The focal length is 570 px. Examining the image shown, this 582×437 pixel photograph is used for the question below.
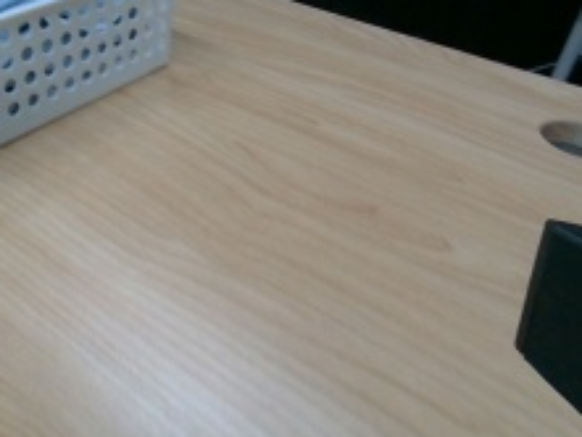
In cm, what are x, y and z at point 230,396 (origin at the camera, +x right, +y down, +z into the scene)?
(-2.4, 7.0, 22.4)

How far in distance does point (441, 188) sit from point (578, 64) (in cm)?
171.1

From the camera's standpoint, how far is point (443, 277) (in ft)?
0.97

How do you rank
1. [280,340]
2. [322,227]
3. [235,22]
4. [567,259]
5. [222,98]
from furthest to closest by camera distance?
[235,22] > [222,98] > [322,227] > [280,340] > [567,259]

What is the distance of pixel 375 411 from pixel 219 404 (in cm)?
6.0

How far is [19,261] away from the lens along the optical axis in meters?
0.26

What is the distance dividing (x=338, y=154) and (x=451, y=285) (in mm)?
117

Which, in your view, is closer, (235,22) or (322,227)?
(322,227)

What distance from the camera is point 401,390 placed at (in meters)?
0.24

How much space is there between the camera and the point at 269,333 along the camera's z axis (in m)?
0.25

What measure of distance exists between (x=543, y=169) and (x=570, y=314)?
31.9 centimetres

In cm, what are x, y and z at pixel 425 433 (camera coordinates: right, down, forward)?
(4.8, 8.0, 22.7)

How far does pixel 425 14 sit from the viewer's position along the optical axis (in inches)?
84.14

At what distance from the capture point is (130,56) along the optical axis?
392 millimetres

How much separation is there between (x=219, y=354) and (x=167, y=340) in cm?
2.3

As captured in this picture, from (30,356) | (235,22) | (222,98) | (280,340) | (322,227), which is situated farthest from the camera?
(235,22)

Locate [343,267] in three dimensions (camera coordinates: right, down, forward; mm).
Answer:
(24, 24, 290)

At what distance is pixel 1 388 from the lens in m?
0.21

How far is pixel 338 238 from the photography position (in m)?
0.31

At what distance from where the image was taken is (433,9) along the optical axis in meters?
2.13

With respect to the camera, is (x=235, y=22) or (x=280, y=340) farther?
(x=235, y=22)

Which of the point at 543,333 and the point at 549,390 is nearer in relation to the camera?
the point at 543,333
